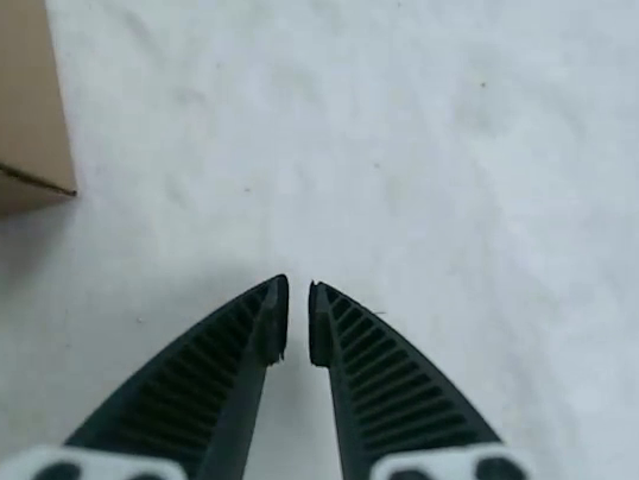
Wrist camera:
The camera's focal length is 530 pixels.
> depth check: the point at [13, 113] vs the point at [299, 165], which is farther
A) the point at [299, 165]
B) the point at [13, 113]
A
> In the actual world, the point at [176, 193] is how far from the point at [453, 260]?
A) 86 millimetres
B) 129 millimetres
A
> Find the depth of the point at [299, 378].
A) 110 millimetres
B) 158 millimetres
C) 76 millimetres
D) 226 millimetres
B
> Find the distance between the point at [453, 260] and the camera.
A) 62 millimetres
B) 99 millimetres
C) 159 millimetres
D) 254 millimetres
C
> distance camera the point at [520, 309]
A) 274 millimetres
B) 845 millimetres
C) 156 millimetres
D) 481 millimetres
C
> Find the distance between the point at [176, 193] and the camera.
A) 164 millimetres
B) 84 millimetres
A
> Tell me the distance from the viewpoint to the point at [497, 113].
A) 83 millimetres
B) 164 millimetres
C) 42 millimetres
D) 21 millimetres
B
